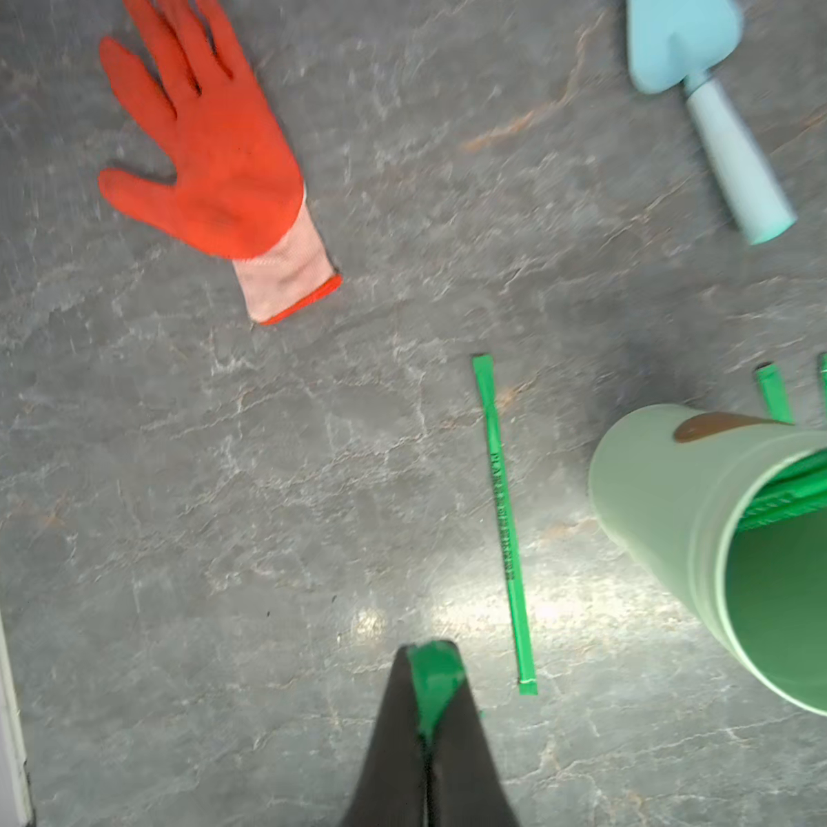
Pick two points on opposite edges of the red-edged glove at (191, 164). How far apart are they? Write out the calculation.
Physical span ~ 13.2 cm
Edge pixels: (111, 204), (277, 123)
Span in the image = sqrt((277 - 111)**2 + (204 - 123)**2) = 185 px
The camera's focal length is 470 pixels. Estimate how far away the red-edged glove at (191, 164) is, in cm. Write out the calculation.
Distance = focal length * physical span / span in the image = 470 * 13.2 / 185 = 33.5 cm
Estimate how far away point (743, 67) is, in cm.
31.4
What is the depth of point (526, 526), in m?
0.345
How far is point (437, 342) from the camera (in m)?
0.338
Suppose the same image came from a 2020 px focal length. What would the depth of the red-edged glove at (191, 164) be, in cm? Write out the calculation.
Distance = focal length * physical span / span in the image = 2020 * 13.2 / 185 = 144.1 cm
